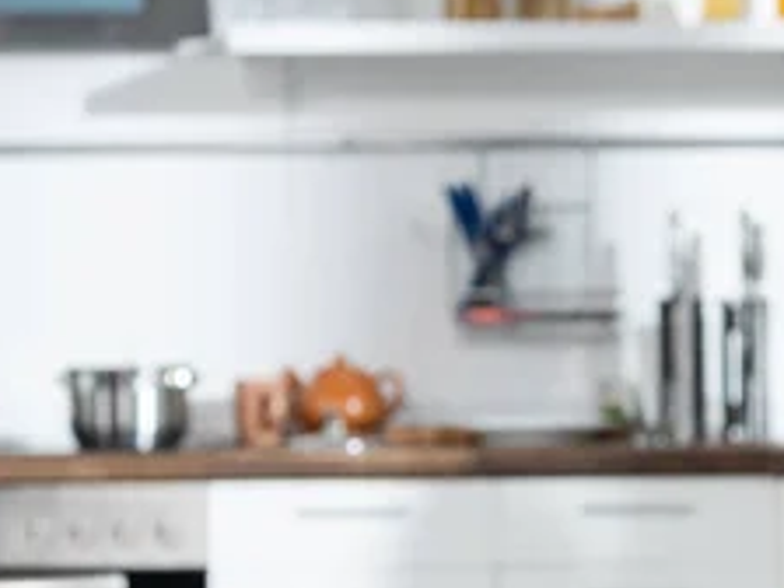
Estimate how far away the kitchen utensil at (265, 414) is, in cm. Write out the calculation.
Edges: (265, 375), (265, 448)
True size ≈ 12.7 cm
Size in pixels = 448 - 375 = 73 px
Focal length ≈ 3380 px
Distance = focal length * true size / size in pixels = 3380 * 12.7 / 73 = 588.0 cm
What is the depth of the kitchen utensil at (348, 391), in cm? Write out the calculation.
Edges: (296, 396), (403, 396)
True size ≈ 18.6 cm
Size in pixels = 403 - 296 = 107 px
Distance = focal length * true size / size in pixels = 3380 * 18.6 / 107 = 587.6 cm
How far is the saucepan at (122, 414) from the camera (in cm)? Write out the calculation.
Edges: (63, 382), (196, 379)
True size ≈ 22.0 cm
Size in pixels = sqrt((196 - 63)^2 + (382 - 379)^2) = 133 px
Distance = focal length * true size / size in pixels = 3380 * 22.0 / 133 = 559.1 cm
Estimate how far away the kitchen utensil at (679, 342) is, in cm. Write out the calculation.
Edges: (680, 219), (680, 444)
True size ≈ 38.8 cm
Size in pixels = 444 - 219 = 225 px
Distance = focal length * true size / size in pixels = 3380 * 38.8 / 225 = 582.9 cm
